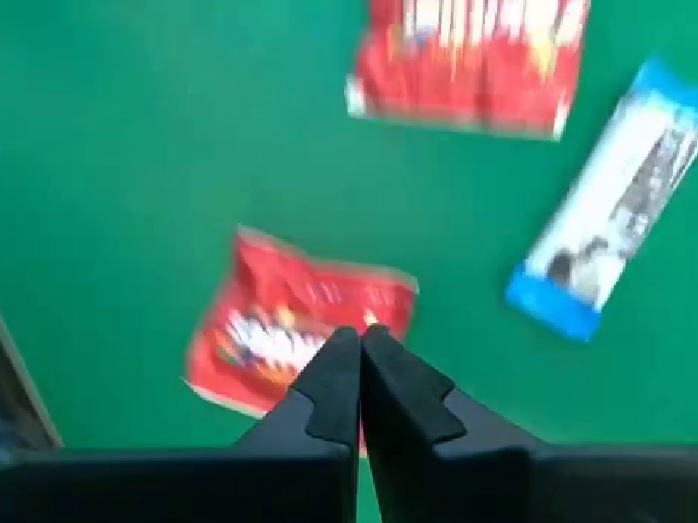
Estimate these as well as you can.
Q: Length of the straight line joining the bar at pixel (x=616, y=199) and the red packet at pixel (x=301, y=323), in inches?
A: 4.9
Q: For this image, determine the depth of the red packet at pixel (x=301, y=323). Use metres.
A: 0.190
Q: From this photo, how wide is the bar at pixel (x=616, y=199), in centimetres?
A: 3.1
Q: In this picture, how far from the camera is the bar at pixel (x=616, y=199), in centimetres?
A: 17.2
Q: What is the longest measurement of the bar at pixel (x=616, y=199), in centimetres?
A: 9.9
